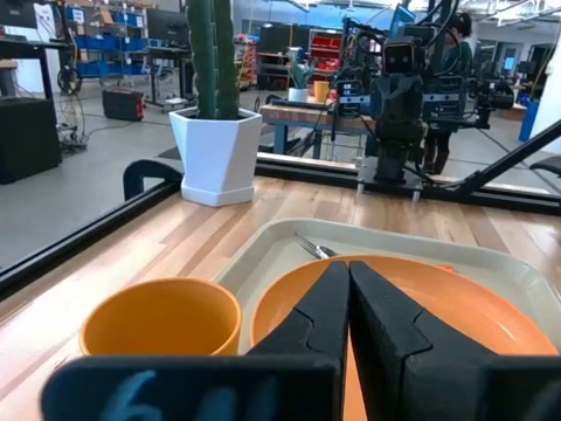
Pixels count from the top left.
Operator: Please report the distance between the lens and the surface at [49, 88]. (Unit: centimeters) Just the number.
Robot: 349.2
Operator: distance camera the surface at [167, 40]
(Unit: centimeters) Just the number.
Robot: 464.7
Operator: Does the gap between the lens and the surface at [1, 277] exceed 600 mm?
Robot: nope
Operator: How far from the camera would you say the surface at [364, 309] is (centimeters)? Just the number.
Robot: 8.0
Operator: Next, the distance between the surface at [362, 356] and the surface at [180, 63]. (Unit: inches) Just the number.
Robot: 208.3
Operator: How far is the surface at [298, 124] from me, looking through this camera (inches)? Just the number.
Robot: 65.2
